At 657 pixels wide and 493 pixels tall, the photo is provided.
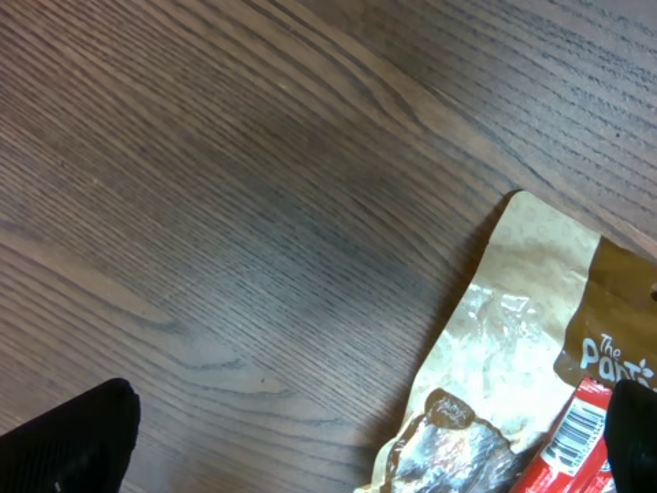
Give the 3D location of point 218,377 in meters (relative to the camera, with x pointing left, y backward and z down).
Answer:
(0.059, -0.244, 0.070)

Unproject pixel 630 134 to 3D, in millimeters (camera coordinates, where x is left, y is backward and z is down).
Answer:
(-122, -170, -45)

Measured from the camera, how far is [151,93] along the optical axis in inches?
7.96

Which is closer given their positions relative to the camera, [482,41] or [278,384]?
[482,41]

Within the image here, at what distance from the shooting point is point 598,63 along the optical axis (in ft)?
0.540

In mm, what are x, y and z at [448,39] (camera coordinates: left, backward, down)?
(-48, -173, -82)

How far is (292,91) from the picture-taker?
0.190 m

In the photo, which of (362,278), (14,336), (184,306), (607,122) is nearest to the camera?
(607,122)

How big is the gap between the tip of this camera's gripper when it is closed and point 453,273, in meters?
0.120

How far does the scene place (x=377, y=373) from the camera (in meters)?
0.225

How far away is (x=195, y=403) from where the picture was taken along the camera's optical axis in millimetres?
252

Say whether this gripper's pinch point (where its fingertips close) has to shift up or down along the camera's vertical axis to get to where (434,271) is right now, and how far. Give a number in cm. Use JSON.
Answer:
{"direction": "up", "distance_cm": 2.2}

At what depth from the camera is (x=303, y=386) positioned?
0.774 feet

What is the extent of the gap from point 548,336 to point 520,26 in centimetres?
12.5

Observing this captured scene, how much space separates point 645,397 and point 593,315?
4.49 inches

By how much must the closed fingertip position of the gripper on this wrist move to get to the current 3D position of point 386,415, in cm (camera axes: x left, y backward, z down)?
(-2.4, -13.7, 5.5)

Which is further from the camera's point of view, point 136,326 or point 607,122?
point 136,326

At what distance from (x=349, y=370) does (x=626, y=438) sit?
0.525 feet

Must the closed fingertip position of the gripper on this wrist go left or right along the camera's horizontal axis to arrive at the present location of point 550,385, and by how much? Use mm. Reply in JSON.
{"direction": "right", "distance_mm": 86}

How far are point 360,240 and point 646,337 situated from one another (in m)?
0.132

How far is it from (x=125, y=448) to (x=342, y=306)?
132 mm

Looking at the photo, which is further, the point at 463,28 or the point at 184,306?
the point at 184,306

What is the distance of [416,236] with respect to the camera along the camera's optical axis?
0.199m

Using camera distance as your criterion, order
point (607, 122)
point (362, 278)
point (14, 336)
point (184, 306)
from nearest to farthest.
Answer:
point (607, 122) < point (362, 278) < point (184, 306) < point (14, 336)

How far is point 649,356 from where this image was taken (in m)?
0.179

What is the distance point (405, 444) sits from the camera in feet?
0.699

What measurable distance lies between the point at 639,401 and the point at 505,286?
4.32 inches
